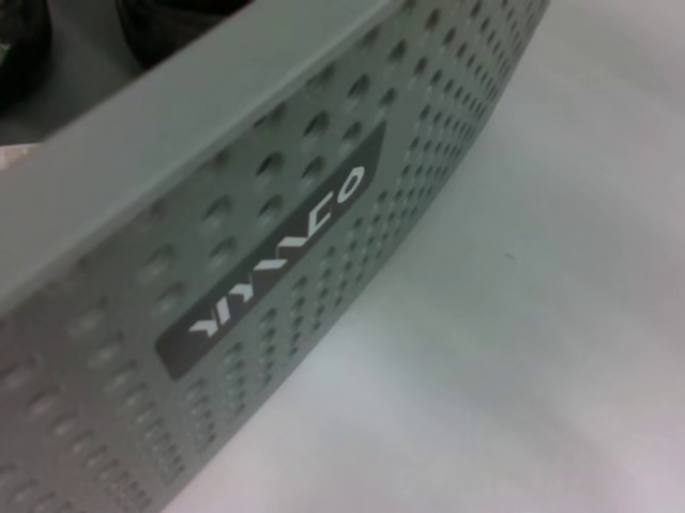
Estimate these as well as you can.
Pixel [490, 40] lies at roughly 15.7 centimeters from the camera.
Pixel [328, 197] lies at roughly 12.2 centimeters from the camera.
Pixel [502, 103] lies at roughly 28.6 centimeters from the camera.
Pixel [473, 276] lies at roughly 24.2 centimeters from the camera.
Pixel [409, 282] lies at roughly 23.8 centimeters from the camera.
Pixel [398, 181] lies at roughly 16.5 centimeters from the camera.
